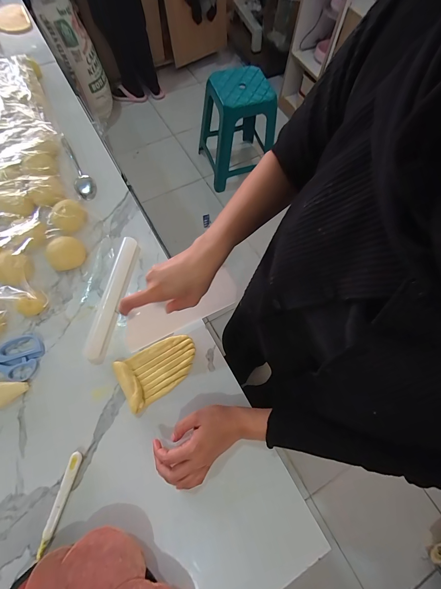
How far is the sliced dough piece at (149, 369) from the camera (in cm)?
45.2
